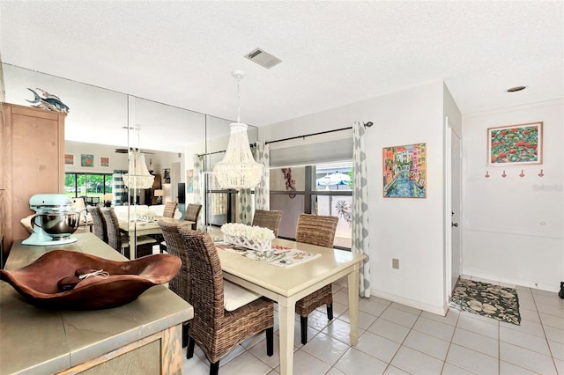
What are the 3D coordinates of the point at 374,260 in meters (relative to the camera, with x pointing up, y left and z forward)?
(-0.89, -1.13, 3.06)

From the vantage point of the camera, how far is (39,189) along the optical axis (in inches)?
63.8

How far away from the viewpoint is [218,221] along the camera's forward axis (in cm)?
411

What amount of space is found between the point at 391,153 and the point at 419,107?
55 centimetres

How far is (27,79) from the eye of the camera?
227 centimetres

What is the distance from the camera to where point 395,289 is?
287cm

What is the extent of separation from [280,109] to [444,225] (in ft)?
7.96

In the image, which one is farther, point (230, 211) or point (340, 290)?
point (230, 211)

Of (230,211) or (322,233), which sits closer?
(322,233)

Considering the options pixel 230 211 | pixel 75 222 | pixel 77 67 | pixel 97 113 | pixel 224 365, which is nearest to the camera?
pixel 75 222

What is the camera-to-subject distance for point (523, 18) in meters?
1.60

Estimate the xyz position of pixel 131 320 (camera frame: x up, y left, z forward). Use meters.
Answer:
(-0.36, 0.41, 0.67)

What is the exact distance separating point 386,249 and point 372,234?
23cm

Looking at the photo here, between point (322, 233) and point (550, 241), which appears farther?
point (550, 241)

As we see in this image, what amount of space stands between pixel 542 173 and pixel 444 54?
2.39 metres

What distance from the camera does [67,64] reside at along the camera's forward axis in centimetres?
218

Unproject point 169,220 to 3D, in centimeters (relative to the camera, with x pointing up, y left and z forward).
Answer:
(-46, 156, 346)

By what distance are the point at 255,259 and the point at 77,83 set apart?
253cm

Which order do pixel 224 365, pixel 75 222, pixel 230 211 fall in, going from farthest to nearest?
pixel 230 211 > pixel 224 365 > pixel 75 222

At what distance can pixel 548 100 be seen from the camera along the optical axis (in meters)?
3.02

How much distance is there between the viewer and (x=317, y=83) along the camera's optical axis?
2.60 meters

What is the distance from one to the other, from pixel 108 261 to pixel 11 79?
94.7 inches

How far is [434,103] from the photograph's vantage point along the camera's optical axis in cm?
256
